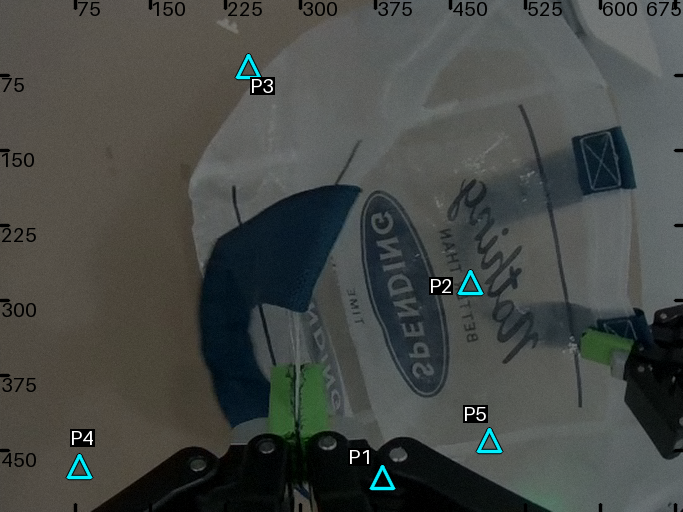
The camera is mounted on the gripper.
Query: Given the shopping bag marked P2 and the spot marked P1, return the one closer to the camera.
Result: It's the spot marked P1.
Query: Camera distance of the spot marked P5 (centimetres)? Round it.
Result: Approximately 25 centimetres.
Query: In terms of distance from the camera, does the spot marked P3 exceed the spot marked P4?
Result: Yep
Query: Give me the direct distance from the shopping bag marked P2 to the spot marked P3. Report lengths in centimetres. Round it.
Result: Estimated: 26 centimetres.
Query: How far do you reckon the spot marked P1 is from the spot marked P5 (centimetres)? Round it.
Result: 19 centimetres or so.
